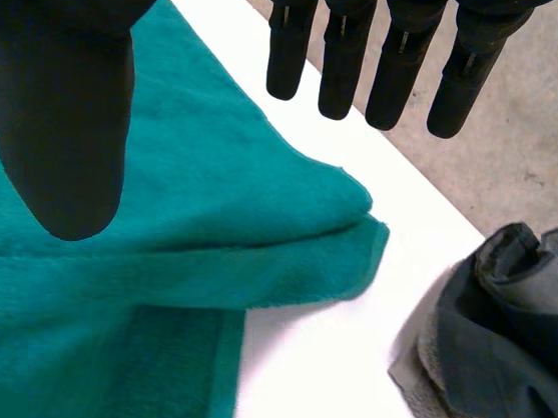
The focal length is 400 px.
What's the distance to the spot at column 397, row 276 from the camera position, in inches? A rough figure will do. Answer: 15 inches
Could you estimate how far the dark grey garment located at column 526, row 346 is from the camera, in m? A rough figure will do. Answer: 0.24 meters
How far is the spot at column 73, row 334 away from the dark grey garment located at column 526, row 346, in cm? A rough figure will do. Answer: 26 centimeters
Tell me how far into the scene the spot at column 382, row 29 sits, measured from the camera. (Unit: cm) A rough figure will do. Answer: 60 centimeters
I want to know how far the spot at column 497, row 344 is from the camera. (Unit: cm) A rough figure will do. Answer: 24 centimeters
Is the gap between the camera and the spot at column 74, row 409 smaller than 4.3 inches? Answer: Nope
